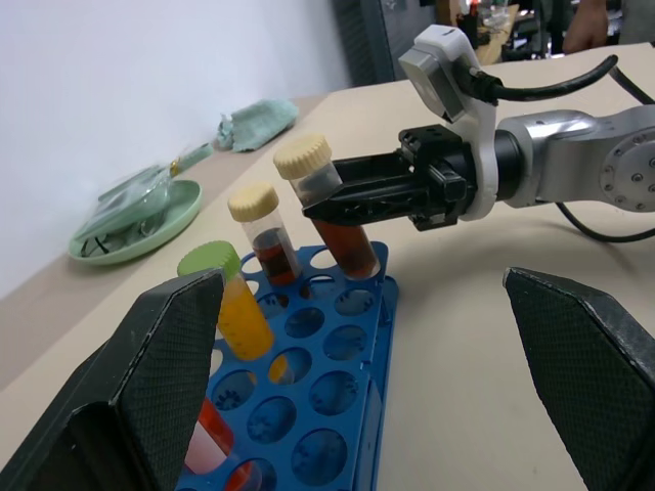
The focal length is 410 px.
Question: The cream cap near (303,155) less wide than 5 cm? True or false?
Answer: True.

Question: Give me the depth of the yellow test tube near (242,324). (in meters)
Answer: Somewhere near 0.237 m.

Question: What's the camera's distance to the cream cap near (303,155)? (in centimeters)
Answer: I'd estimate 22.2 cm.

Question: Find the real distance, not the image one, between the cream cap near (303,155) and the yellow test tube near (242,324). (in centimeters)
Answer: About 10.4 cm.

